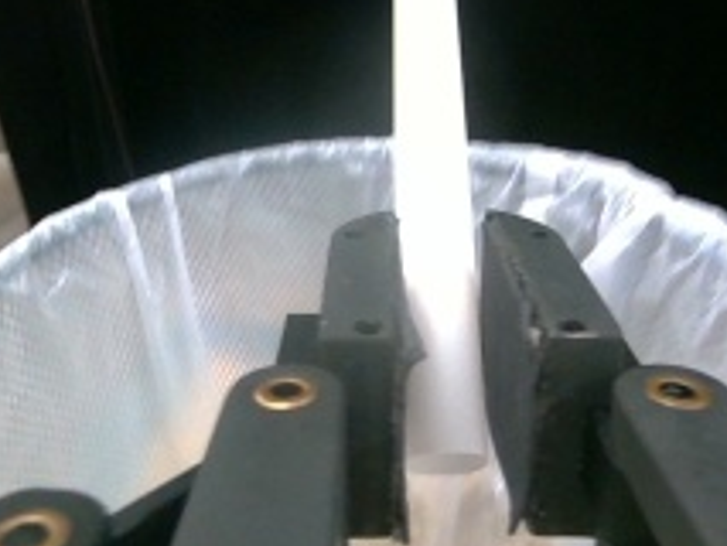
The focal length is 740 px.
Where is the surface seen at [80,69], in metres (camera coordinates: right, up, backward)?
(-0.559, 0.402, -1.442)

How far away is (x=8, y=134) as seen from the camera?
1.392 metres

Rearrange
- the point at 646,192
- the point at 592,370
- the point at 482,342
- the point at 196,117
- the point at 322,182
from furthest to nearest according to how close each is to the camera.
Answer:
1. the point at 196,117
2. the point at 322,182
3. the point at 646,192
4. the point at 482,342
5. the point at 592,370

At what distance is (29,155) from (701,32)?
1.207m

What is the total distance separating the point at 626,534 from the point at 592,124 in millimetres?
1093

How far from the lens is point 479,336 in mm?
104

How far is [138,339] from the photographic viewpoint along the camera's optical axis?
0.836 ft

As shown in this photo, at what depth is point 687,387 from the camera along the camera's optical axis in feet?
0.238

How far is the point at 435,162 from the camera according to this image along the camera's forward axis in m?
0.125

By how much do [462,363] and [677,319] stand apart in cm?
16.3

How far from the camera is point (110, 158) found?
5.224 feet

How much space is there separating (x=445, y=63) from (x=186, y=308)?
15.9 centimetres

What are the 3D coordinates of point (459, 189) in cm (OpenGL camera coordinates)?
(1.6, 1.4, -12.2)

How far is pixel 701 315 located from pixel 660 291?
16mm

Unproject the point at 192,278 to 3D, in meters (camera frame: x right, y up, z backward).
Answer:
(-0.061, -0.002, -0.265)

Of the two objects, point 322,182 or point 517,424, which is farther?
point 322,182

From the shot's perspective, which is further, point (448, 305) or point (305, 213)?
point (305, 213)

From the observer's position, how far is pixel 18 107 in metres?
1.380

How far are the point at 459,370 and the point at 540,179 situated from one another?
0.580 feet

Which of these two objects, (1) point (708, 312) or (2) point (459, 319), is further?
(1) point (708, 312)

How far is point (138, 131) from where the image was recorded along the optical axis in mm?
1642

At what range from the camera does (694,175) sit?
104.9 cm

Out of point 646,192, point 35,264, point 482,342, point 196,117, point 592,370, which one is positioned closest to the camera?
point 592,370
